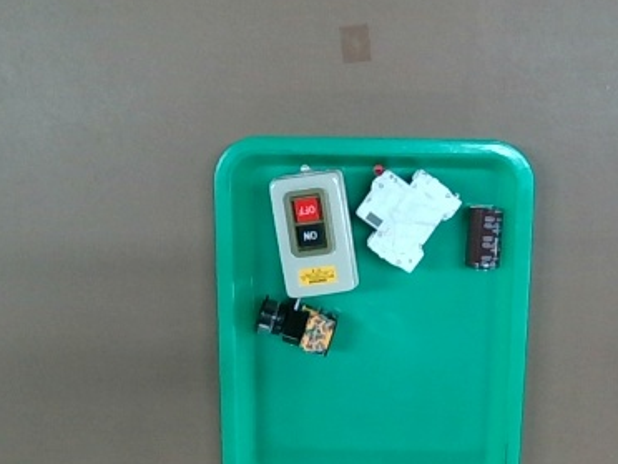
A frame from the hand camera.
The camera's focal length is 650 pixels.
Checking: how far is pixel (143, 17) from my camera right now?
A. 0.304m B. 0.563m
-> B
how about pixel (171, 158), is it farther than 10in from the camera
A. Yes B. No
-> A
